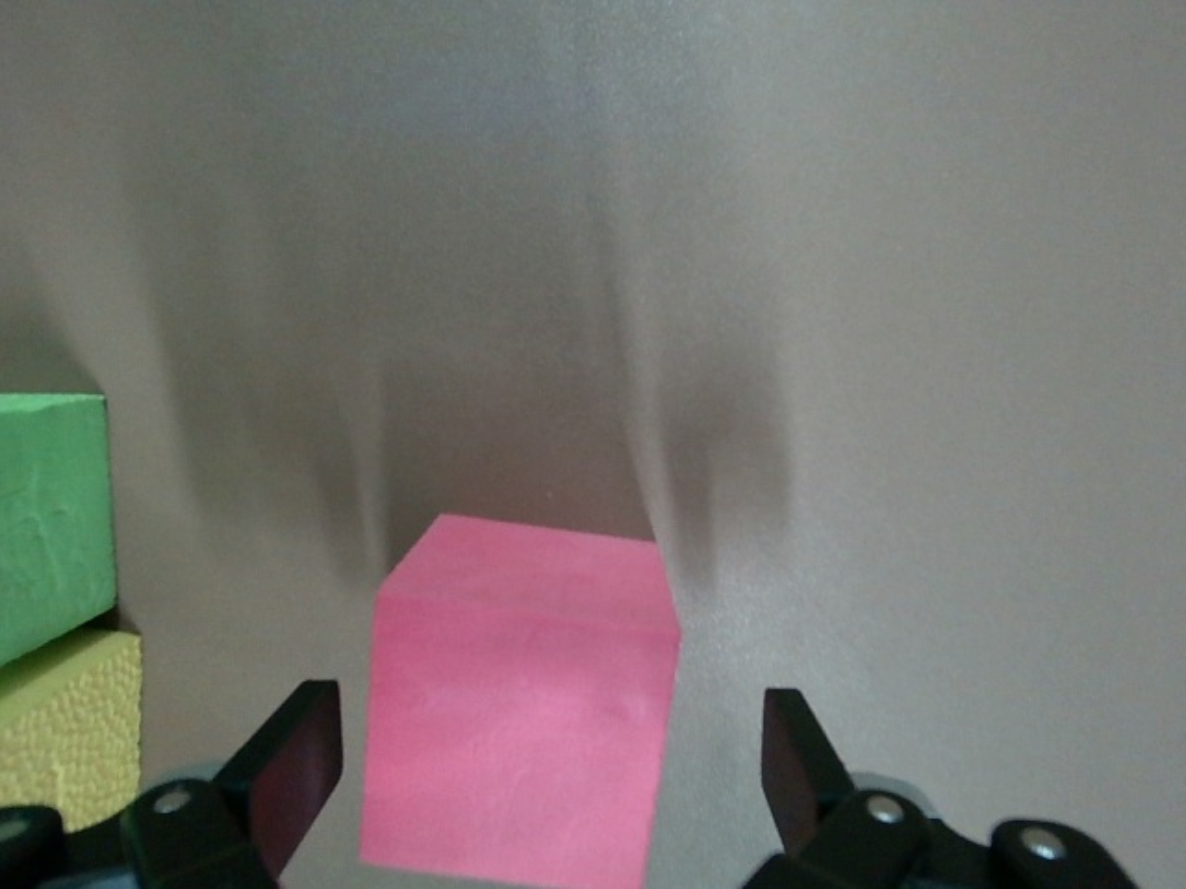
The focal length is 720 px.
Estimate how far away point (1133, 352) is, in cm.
18.3
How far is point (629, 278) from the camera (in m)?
0.182
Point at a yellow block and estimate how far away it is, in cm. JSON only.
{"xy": [65, 723], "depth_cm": 17.5}
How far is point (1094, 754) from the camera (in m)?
0.202
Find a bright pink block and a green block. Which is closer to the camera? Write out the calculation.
Bright pink block: at (521, 723), depth ≈ 13.9 cm
Green block: at (47, 519), depth ≈ 17.3 cm
Comparison: 13.9 < 17.3
Closer: bright pink block
